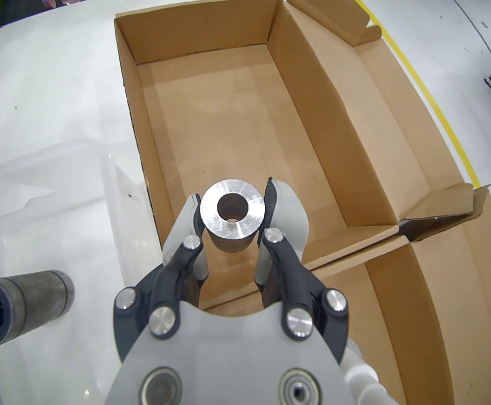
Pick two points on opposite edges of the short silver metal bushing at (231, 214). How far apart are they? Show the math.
Physical size ≈ 3.7 cm
Opposite edges: (201, 201), (259, 227)
Size in pixels = sqrt((259 - 201)^2 + (227 - 201)^2) = 64 px
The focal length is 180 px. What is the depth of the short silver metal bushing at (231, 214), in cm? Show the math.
Distance = focal length * physical size / size in pixels = 180 * 3.7 / 64 = 10.4 cm
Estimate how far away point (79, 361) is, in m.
0.17
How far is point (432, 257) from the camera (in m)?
0.17
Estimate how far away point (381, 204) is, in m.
0.18
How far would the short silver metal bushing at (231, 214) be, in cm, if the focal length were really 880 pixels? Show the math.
Distance = focal length * physical size / size in pixels = 880 * 3.7 / 64 = 50.9 cm
